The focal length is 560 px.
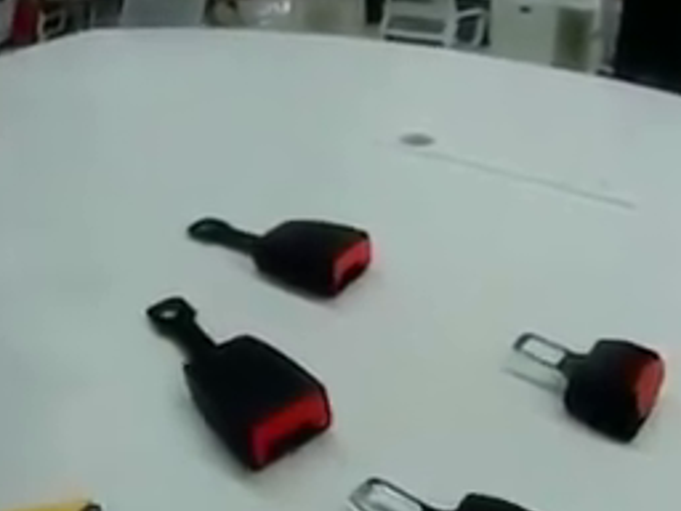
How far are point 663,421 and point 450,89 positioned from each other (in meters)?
0.71

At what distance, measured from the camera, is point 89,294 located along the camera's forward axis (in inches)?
15.17

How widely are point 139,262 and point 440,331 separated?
0.779 ft

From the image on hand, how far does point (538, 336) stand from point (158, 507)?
241 millimetres

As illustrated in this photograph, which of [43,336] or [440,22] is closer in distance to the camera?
[43,336]

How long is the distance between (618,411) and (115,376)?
281 mm

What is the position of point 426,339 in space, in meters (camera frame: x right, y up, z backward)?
(0.052, -0.051, -0.338)

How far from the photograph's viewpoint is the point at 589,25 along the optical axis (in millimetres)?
2867

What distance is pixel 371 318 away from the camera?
358mm

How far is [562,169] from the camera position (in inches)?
22.74

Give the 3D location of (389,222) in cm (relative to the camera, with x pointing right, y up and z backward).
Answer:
(4.1, 2.8, -47.1)

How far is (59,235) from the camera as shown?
46.7 centimetres

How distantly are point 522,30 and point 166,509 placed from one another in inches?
133.25

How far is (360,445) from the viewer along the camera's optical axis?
10.53 inches

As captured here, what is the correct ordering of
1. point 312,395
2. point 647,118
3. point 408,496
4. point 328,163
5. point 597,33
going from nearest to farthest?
point 408,496
point 312,395
point 328,163
point 647,118
point 597,33

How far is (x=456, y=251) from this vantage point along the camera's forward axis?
1.405 feet

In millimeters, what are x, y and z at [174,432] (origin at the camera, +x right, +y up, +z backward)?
(-88, -91, -275)

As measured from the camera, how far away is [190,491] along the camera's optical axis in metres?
0.24

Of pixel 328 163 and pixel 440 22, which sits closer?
pixel 328 163

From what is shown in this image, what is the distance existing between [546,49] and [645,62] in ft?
2.42

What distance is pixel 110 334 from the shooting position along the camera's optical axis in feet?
1.13

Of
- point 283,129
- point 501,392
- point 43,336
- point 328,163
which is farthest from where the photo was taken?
point 283,129

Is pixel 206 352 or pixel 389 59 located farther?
pixel 389 59
